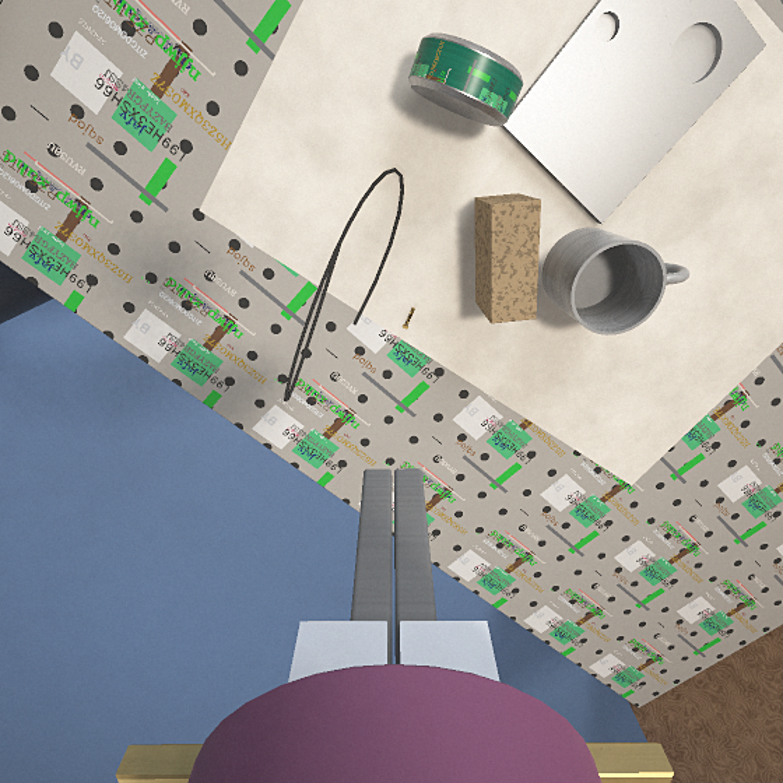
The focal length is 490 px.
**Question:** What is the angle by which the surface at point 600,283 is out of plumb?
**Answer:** 90°

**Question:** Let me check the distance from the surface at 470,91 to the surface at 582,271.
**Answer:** 218 mm

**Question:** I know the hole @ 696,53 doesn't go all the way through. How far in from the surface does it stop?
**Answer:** 8 mm

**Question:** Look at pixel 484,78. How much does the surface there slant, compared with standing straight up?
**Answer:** 81°

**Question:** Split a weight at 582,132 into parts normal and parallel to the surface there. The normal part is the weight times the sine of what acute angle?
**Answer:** 90°

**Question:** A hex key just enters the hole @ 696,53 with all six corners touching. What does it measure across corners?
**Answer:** 43 mm

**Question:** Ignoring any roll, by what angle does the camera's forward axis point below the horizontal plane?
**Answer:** 64°

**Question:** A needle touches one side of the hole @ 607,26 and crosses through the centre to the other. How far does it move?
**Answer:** 20 mm

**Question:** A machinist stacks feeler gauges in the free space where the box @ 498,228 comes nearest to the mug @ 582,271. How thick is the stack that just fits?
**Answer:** 26 mm

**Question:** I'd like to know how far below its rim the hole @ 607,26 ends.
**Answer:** 7 mm

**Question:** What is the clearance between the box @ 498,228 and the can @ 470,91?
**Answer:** 56 mm

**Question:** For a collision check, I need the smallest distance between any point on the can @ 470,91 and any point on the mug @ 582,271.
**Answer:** 123 mm

